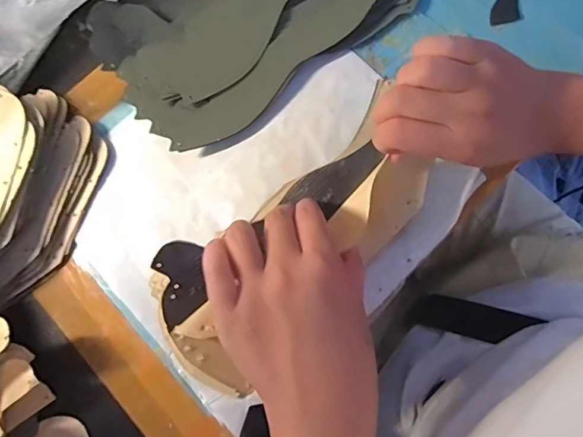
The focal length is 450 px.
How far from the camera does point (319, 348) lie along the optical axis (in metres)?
0.236

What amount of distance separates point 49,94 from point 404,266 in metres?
0.327

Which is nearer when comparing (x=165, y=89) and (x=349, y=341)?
(x=349, y=341)

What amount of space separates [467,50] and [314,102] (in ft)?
0.497

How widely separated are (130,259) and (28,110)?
5.35 inches

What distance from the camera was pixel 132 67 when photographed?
0.351 meters

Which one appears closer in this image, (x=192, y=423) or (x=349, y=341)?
(x=349, y=341)

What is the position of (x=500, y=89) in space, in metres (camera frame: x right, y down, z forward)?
(0.124, -0.076, 0.249)

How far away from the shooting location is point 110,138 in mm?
395

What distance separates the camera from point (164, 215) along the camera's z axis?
1.220 feet

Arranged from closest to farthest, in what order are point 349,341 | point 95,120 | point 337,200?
point 349,341, point 337,200, point 95,120

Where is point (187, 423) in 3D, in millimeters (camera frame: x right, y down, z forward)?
(-74, 149, 352)

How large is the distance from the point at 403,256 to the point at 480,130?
124 millimetres

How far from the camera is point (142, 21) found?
13.72 inches

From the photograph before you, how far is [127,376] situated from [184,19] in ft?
0.918

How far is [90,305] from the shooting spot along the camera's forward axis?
14.80 inches

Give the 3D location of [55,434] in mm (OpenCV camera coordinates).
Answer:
(-170, 156, 362)

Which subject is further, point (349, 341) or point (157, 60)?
point (157, 60)

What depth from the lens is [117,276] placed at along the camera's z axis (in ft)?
1.208

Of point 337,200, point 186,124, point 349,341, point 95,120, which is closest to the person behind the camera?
point 349,341

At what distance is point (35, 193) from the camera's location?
0.366 meters

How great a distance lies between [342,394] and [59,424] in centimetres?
24.0

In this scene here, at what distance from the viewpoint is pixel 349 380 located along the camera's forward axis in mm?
242
